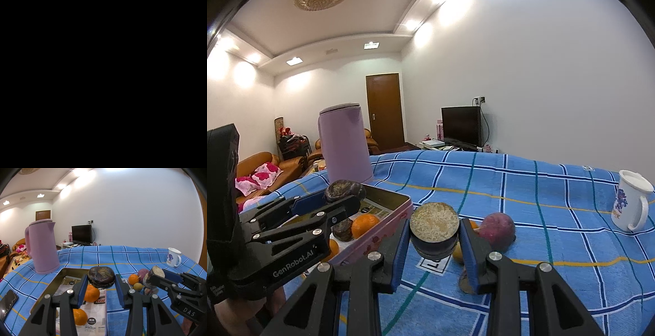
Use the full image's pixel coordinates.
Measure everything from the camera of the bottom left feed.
The picture puts the yellowish small fruit at 137,286 at a depth of 20.4cm.
The picture puts the blue plaid tablecloth at 129,258 at a depth of 40.6cm.
Comparing how far the dark wrinkly fruit at 101,277 and the purplish round fruit at 142,273 are from the camera, the nearer is the dark wrinkly fruit.
